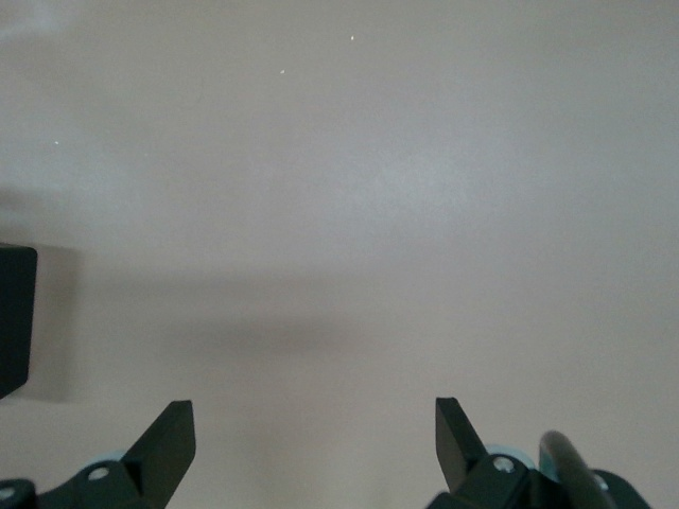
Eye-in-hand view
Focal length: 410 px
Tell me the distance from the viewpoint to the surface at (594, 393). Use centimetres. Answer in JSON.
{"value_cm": 63.3}
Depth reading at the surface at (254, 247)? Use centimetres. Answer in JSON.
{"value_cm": 62.5}
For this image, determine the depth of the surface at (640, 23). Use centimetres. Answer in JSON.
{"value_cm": 58.5}
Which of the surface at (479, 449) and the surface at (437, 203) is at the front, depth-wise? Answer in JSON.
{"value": "surface at (479, 449)"}
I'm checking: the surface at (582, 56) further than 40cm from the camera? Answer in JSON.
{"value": true}
